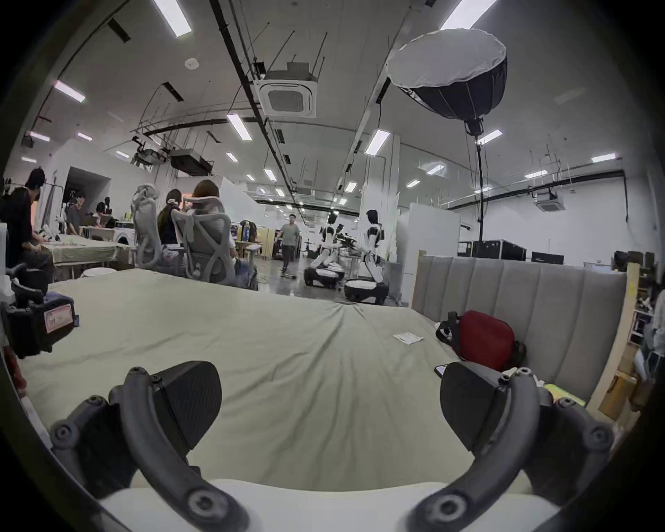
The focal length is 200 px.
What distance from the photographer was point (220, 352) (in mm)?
418

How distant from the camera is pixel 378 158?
571.1cm

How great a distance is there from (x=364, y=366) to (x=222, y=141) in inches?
313.40

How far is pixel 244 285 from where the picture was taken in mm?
1524

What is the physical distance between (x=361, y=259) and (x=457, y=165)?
20.308 feet

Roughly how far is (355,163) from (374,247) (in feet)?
15.40

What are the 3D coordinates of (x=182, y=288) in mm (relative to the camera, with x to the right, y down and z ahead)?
(-782, 114, 834)

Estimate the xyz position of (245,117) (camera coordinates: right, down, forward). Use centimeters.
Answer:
(-218.3, -371.5, 367.9)

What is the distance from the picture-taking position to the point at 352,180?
266.90 inches

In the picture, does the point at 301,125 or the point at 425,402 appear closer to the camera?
the point at 425,402

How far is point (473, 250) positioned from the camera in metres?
3.65

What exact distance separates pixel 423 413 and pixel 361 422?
0.13 metres

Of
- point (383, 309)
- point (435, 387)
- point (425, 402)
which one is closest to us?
point (425, 402)

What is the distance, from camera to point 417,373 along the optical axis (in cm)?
45.1

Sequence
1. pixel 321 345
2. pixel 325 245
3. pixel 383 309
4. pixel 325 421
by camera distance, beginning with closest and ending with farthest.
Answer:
pixel 325 421
pixel 321 345
pixel 383 309
pixel 325 245

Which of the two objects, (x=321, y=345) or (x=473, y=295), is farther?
(x=473, y=295)

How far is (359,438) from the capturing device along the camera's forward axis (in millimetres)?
239

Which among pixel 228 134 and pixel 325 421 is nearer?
pixel 325 421

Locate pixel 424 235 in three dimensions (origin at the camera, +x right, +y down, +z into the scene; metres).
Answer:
(1.523, -0.522, 3.028)

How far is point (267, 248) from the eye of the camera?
6.86 meters

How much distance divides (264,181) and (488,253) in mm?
7785

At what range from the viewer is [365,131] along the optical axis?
16.999 feet

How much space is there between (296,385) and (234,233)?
208.8 cm
